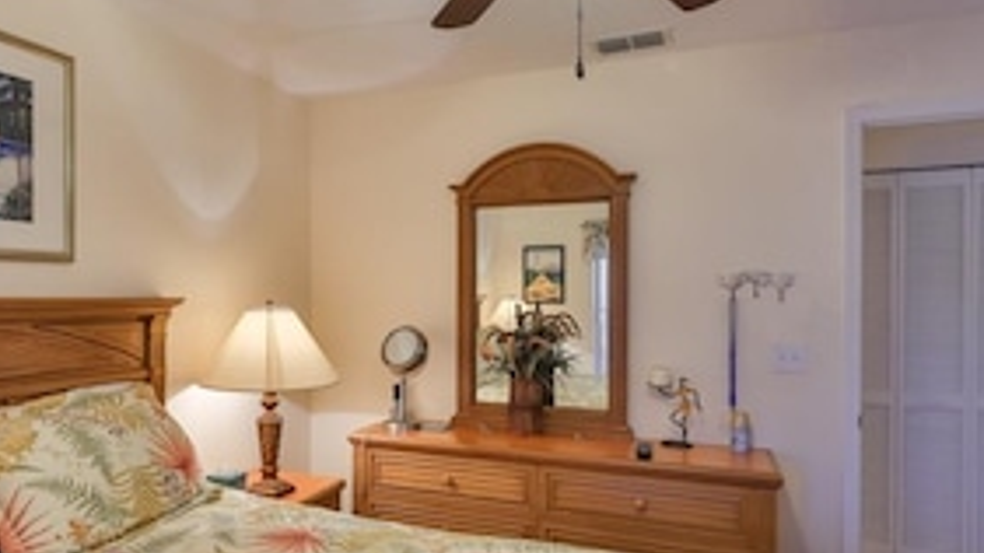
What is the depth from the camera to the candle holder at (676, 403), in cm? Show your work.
Edges: (665, 369), (687, 448)
Physical size across the line of sight ≈ 32.3 cm
Size in pixels = √((687 − 665)² + (448 − 369)²) = 82 px
Focal length ≈ 780 px
Distance = focal length × physical size ÷ size in pixels = 780 × 32.3 ÷ 82 = 307.2 cm
